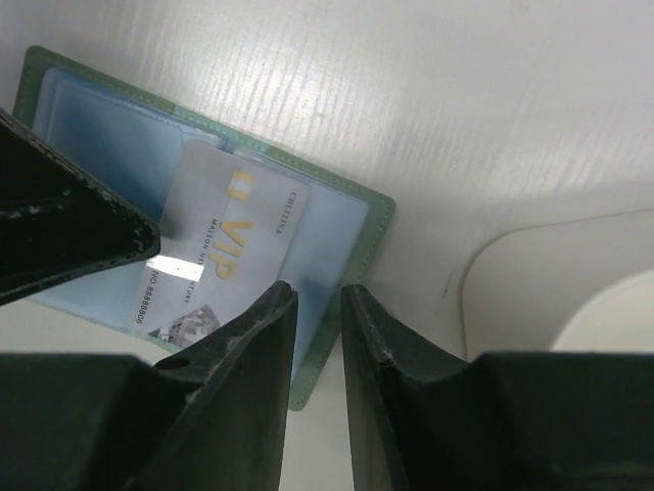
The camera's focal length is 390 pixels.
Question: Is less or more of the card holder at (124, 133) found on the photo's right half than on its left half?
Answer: less

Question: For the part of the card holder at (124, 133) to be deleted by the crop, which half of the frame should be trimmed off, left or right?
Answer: left

